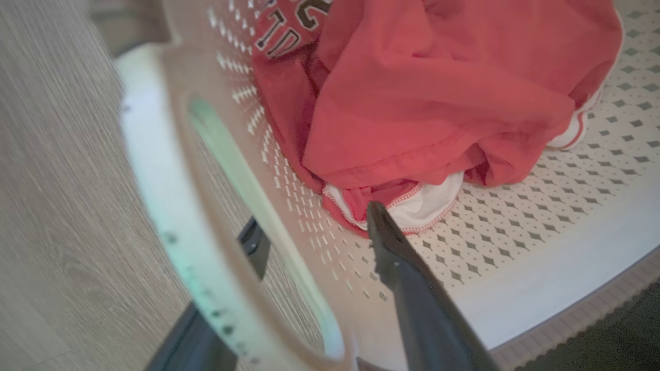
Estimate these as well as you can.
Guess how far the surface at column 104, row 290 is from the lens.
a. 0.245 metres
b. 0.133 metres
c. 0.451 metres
a.
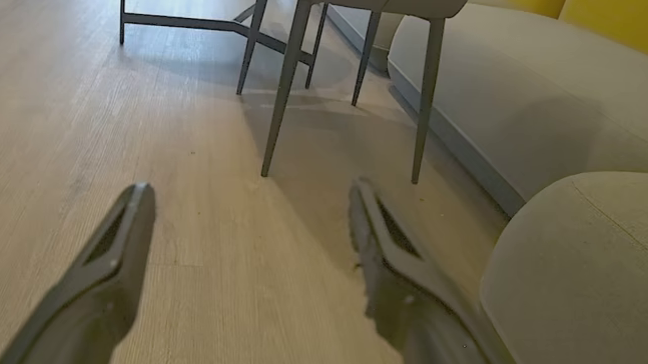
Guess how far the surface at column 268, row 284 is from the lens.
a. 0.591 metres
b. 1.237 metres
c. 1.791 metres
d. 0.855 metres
d.
